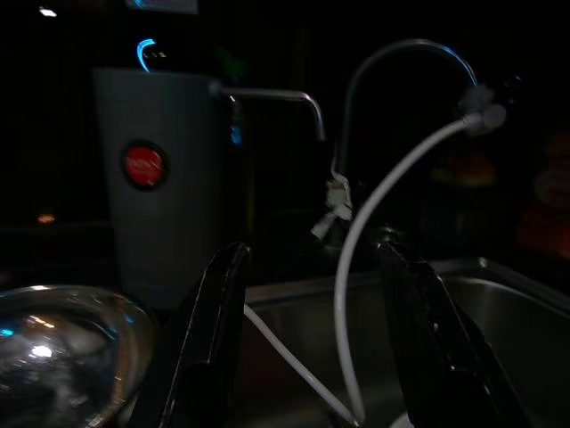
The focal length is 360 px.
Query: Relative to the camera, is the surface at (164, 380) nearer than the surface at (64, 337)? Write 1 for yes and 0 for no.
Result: 1
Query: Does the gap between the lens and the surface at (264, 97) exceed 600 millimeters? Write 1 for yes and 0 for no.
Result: 0
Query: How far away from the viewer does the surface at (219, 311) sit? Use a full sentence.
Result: The surface at (219, 311) sits 73 millimeters from the camera.
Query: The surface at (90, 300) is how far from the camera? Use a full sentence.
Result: The surface at (90, 300) sits 245 millimeters from the camera.
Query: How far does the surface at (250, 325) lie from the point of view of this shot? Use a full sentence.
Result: The range from the camera to the surface at (250, 325) is 419 millimeters.
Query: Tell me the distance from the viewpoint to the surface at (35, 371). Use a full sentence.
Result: In this image, the depth of the surface at (35, 371) is roughly 216 millimeters.
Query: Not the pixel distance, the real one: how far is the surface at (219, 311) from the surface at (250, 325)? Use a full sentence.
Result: The distance separating the surface at (219, 311) and the surface at (250, 325) is roughly 365 millimeters.
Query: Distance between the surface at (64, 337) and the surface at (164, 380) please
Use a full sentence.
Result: The distance from the surface at (64, 337) to the surface at (164, 380) is 215 millimeters.
